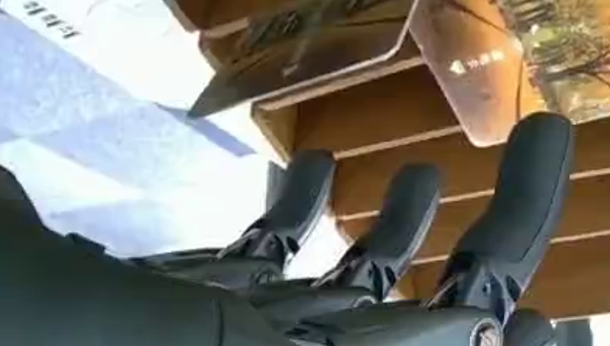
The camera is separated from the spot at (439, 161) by 223 millimetres.
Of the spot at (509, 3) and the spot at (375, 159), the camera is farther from the spot at (375, 159).
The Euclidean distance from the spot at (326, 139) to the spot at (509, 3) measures 84 millimetres.
